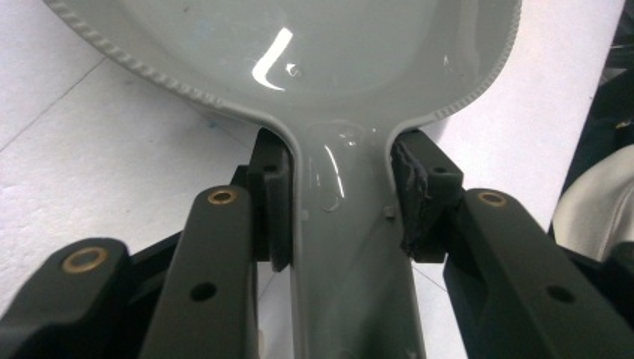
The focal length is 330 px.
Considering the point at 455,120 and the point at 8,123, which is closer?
the point at 8,123

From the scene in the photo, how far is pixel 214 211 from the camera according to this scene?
71 millimetres

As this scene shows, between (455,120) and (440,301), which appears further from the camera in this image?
(455,120)

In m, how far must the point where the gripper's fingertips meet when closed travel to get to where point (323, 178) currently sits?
0.017

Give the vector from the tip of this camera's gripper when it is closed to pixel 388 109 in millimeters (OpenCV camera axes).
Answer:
(19, -19, 2)

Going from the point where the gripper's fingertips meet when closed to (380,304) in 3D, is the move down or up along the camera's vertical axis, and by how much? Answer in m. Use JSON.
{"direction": "down", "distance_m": 0.035}

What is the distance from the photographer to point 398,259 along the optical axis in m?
0.085

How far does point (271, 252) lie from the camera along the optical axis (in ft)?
0.274

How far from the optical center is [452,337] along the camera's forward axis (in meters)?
0.135

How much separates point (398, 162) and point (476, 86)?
44 mm

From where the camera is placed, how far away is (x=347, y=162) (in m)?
0.095

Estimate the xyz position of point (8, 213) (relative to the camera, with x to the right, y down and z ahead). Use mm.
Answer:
(-92, 10, 96)

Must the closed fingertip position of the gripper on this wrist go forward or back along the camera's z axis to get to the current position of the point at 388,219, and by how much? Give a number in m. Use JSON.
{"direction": "back", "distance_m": 0.019}

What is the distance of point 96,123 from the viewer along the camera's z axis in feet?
0.357

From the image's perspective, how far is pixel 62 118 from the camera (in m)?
0.106

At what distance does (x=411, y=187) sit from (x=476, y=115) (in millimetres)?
101

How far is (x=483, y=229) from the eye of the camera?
6.7cm

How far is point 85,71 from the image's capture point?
111 mm

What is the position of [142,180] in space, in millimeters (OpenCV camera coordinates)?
(-59, 0, 110)

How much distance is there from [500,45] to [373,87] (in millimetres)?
47

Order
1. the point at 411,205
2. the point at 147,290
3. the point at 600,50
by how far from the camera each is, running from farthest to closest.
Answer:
the point at 600,50
the point at 411,205
the point at 147,290

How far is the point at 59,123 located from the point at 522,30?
228 mm

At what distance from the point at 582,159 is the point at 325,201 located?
1.073 feet

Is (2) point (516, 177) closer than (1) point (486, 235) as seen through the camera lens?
No

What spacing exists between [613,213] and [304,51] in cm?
30.2

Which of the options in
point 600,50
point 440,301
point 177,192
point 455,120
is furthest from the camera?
point 600,50

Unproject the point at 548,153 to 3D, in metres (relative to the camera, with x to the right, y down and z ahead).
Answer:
(0.124, -0.014, 0.173)
